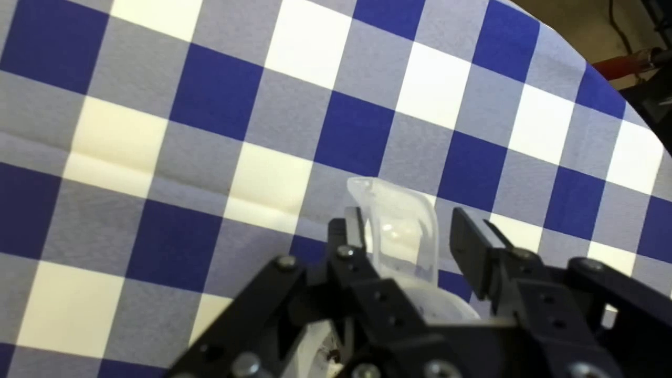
**Question:** How far is the surface at (558,263) away from the surface at (237,83)? Use a full sentence.
**Answer:** Between the surface at (558,263) and the surface at (237,83), the distance is 0.236 metres.

**Question:** Which of the surface at (457,197) and the surface at (198,106) is the camera farther from? Use a full sentence.
**Answer:** Comparing the surface at (457,197) with the surface at (198,106), the object at greater depth is the surface at (457,197).

**Question:** Compute the depth of the surface at (258,235) in camera coordinates. Use a full sentence.
**Answer:** Measured from the camera, the surface at (258,235) is 0.218 metres away.

**Question:** Need depth of the surface at (28,127) from the camera. Use a full sentence.
**Answer:** From the lens, the surface at (28,127) is about 0.192 metres away.

**Question:** Compute the depth of the surface at (237,83) in camera coordinates. Use a full sentence.
**Answer:** As far as I can tell, the surface at (237,83) is 0.213 metres from the camera.

**Question:** Let me know the depth of the surface at (407,334). Use a full sentence.
**Answer:** The z-distance from the camera to the surface at (407,334) is 0.083 metres.

